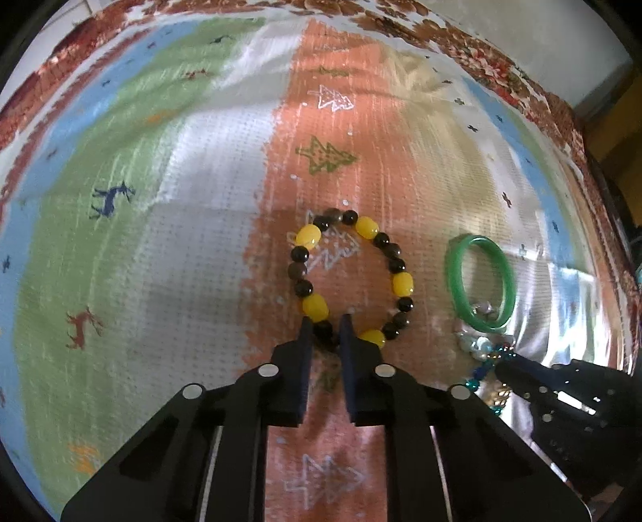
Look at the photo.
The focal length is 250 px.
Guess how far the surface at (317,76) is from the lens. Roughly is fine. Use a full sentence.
Measured from the camera, the surface at (317,76) is 20cm away.

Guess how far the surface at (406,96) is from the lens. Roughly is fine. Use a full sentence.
Measured from the camera, the surface at (406,96) is 23cm away.

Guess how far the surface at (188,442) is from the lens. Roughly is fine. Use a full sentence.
Measured from the camera, the surface at (188,442) is 5cm away.

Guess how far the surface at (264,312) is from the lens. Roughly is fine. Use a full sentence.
Measured from the camera, the surface at (264,312) is 12cm away.

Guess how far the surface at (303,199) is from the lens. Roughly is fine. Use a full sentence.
Measured from the camera, the surface at (303,199) is 14cm away.

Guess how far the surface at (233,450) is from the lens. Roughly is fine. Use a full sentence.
Measured from the camera, the surface at (233,450) is 5cm away.

